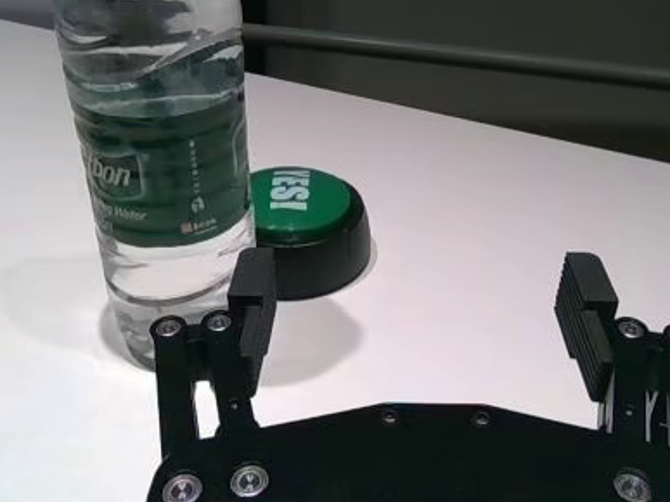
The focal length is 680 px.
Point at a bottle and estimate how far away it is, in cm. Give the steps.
Pixel: (148, 9)
Edge pixels: (64, 68), (242, 51)
Apparent size = sqrt((242 - 64)**2 + (68 - 51)**2) = 179 px
True size ~ 5.5 cm
Depth = focal length * true size / apparent size = 680 * 5.5 / 179 = 20.9 cm
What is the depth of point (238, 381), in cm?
14.0
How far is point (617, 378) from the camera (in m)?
0.135
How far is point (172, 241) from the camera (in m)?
0.239
